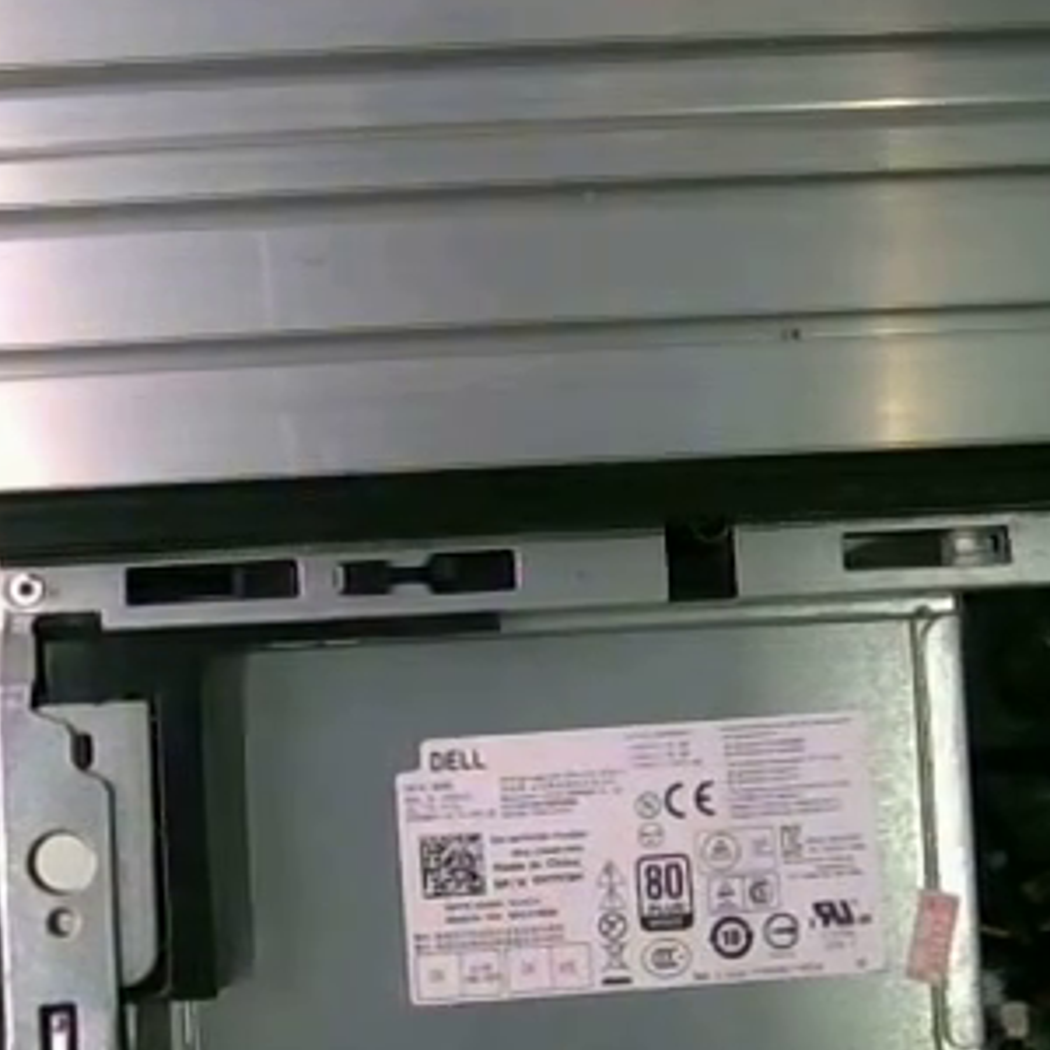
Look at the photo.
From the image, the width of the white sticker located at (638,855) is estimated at 4.2 cm.
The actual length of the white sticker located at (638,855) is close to 7.6 cm.
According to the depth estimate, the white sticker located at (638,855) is 22.3 cm from the camera.
